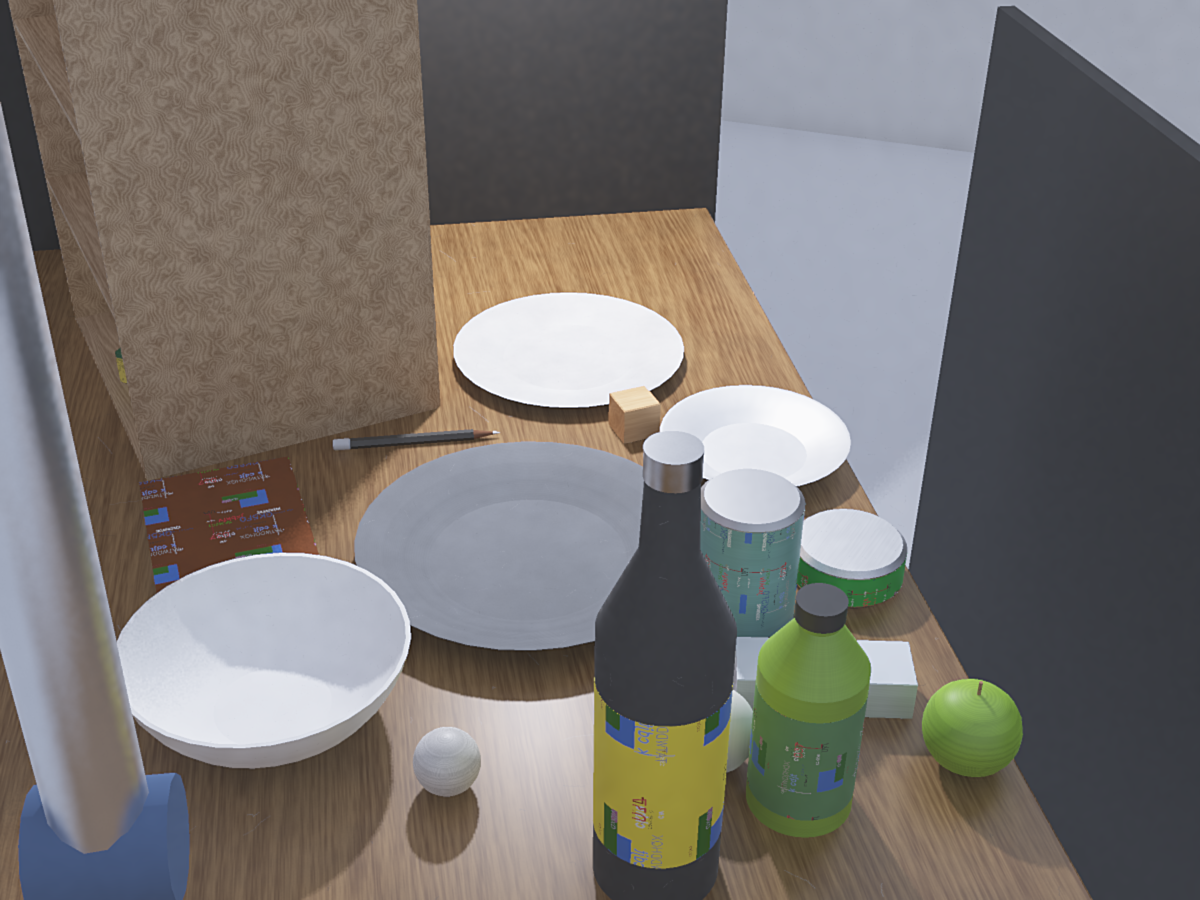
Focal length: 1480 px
1. In this picture, how far from the camera is the can at (753, 546)?
A. 1014 centimetres
B. 100 centimetres
C. 217 centimetres
D. 469 centimetres
B.
2. Depth estimate for the bottle at (662, 696), please.
A. 36 centimetres
B. 77 centimetres
B.
3. Along the viewing direction, how far away is the plate at (762, 432)?
A. 129 centimetres
B. 231 centimetres
A.
4. Kindly provide the distance between the bottle at (662, 696) and the can at (753, 546).
A. 7 centimetres
B. 13 centimetres
C. 25 centimetres
D. 4 centimetres
C.
5. Estimate how far from the lens the surface at (395, 355) is.
A. 127 centimetres
B. 68 centimetres
C. 36 centimetres
D. 19 centimetres
A.
6. Guess how far the surface at (474, 675) is from the lens.
A. 58 centimetres
B. 184 centimetres
C. 103 centimetres
C.
7. Estimate how far from the lens the surface at (156, 510) is.
A. 247 centimetres
B. 116 centimetres
C. 55 centimetres
D. 527 centimetres
B.
